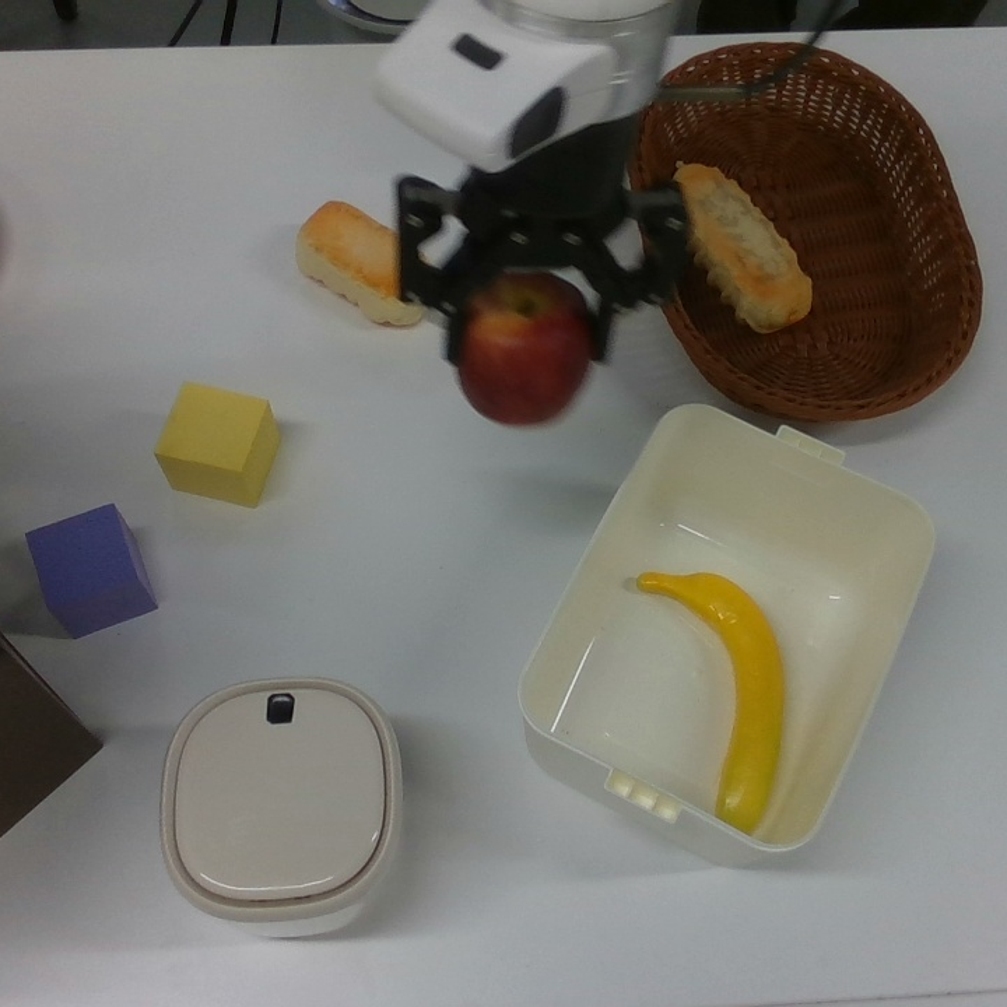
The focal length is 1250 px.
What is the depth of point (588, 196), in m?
0.547
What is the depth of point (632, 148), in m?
0.548
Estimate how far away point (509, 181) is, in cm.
54.4
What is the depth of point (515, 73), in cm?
47.0
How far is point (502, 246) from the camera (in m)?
0.587
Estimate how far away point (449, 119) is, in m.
0.471
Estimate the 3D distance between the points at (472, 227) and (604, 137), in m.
0.088
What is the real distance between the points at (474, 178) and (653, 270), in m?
0.106
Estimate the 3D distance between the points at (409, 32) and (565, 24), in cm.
6.2
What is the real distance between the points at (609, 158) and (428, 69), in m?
0.098
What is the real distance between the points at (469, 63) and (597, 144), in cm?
7.7
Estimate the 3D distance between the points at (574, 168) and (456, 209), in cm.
7.4
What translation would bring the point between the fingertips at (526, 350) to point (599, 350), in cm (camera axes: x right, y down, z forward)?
3.8, 0.1, -1.1
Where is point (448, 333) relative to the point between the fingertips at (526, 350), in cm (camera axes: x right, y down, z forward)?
-4.1, -0.6, -2.3
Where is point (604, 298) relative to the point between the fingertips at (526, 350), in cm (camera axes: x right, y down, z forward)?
3.9, -2.1, -4.3
